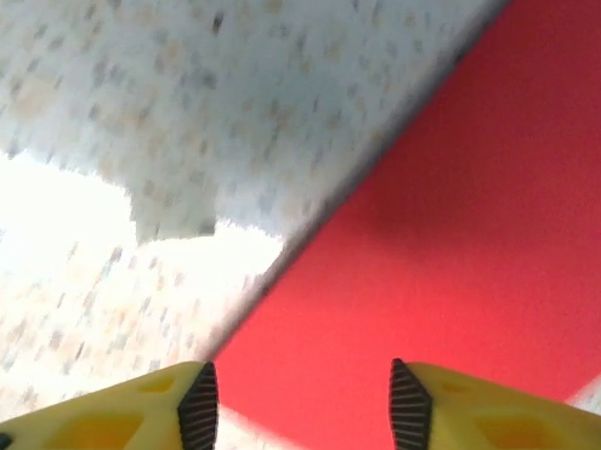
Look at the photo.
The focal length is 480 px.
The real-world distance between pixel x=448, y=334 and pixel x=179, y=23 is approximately 11 cm.
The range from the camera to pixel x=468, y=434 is 6 cm.
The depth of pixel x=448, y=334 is 15 cm.
